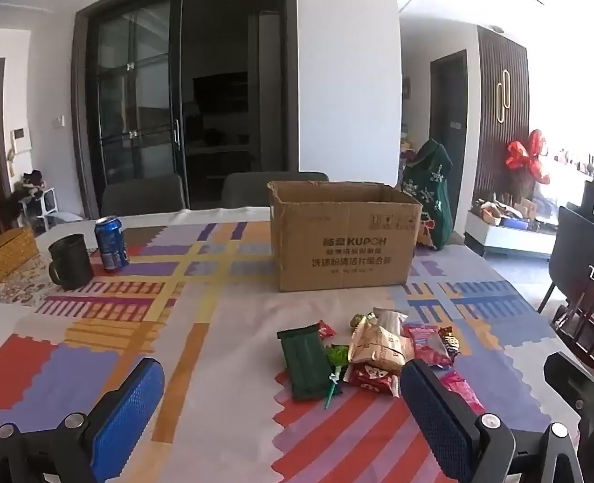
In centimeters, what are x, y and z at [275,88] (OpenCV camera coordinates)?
(-11.9, -94.3, 157.8)

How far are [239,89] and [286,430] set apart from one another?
7.476 ft

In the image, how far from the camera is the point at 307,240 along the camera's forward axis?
0.420m

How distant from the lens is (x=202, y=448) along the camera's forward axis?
0.652ft

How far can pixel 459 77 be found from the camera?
2.431 metres

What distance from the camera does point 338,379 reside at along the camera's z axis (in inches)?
11.33

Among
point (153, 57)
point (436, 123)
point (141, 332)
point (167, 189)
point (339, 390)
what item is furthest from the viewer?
point (436, 123)

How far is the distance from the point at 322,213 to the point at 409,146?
398.6 cm

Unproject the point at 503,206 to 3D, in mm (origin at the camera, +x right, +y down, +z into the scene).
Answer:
(1883, -381, 2114)

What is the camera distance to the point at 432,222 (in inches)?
23.57

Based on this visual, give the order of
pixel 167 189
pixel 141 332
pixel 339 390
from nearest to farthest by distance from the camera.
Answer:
1. pixel 339 390
2. pixel 141 332
3. pixel 167 189

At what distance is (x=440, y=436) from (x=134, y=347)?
37.4cm

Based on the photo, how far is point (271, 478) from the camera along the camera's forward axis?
17.7 cm

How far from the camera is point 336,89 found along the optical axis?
1446 mm

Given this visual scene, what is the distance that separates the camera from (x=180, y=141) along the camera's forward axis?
163.4cm

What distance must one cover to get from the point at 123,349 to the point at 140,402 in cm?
31.3

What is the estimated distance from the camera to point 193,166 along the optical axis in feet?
7.386

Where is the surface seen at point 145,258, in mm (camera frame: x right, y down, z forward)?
(-337, 30, 575)

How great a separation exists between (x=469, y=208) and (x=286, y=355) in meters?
2.787

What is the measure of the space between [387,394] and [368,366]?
3.8 centimetres

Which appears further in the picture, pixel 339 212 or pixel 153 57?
pixel 153 57

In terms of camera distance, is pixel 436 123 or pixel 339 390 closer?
pixel 339 390
